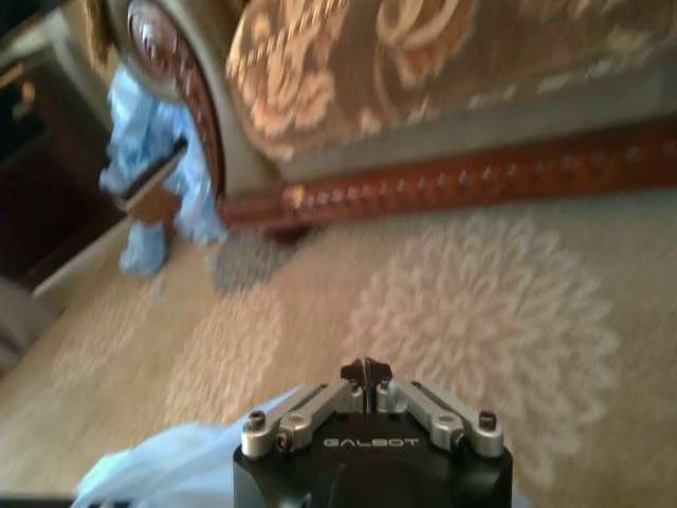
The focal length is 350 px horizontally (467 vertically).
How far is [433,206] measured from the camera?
66.7 cm

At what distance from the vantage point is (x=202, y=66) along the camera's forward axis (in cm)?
70.0

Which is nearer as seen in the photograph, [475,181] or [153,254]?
[475,181]

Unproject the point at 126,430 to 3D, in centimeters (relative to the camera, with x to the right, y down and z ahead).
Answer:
(-51.9, 30.5, 82.1)

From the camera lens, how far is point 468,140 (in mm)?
581

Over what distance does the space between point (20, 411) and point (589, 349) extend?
59.86 inches

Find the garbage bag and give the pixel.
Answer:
[170,466]

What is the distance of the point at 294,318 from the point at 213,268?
0.430 metres

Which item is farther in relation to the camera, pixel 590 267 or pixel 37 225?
pixel 37 225

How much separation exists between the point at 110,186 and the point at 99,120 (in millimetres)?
857

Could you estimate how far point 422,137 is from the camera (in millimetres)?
613

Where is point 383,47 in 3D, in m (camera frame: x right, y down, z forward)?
(0.057, -0.221, 0.472)

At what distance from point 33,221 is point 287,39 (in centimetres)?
174.6

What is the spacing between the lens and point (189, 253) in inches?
48.22

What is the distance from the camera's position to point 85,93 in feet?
6.081

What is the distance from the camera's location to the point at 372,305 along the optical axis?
721 mm

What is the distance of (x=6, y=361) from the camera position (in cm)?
128.6

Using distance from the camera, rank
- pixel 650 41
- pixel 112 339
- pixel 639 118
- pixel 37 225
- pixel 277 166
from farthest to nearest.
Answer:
pixel 37 225
pixel 112 339
pixel 277 166
pixel 639 118
pixel 650 41
